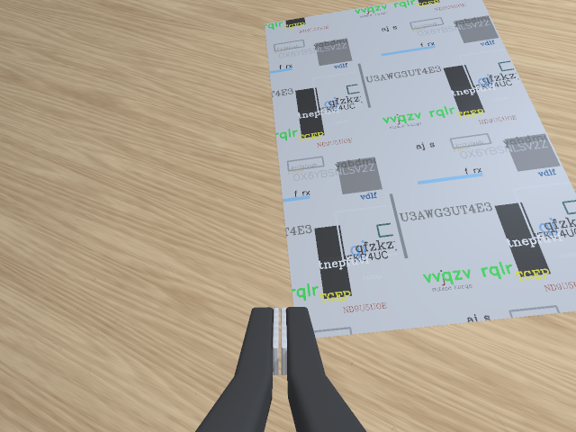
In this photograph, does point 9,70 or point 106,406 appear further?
point 9,70

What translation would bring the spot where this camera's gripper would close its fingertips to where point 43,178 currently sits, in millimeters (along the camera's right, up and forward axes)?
(-214, 68, 158)

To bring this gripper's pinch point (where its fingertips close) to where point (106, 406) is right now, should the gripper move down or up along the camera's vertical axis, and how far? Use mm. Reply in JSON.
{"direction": "down", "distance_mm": 90}

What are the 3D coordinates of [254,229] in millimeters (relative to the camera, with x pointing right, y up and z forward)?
(-26, -10, 221)

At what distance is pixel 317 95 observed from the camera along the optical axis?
0.26 m

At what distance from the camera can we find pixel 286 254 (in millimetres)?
212

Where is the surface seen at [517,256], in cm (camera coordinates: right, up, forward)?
(15.7, -2.7, 19.6)

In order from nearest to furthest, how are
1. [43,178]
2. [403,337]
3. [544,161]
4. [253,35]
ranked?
[403,337] < [544,161] < [43,178] < [253,35]

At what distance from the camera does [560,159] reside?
0.709ft

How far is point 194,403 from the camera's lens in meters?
0.18

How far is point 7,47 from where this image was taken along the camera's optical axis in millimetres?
319

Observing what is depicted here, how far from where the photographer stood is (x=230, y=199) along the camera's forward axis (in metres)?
0.23

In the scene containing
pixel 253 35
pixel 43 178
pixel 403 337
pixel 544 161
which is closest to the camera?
pixel 403 337

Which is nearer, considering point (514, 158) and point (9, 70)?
point (514, 158)

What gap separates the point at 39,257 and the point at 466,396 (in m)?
0.32

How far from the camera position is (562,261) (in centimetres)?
19.2

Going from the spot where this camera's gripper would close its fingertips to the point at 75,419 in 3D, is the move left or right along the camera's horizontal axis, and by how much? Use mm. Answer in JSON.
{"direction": "left", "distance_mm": 137}

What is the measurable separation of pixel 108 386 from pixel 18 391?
0.214 ft

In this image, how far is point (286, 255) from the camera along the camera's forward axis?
212mm

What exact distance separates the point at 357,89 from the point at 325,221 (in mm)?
127

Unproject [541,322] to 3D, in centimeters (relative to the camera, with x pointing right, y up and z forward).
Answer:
(16.0, -6.7, 18.2)

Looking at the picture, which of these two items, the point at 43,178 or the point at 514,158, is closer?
the point at 514,158

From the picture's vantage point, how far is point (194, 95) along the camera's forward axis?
0.27 m

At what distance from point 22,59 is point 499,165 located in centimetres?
47.3

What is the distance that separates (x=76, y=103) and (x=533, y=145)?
404 millimetres

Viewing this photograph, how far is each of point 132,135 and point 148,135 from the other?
16 millimetres

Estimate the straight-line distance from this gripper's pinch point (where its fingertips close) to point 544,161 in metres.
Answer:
0.24
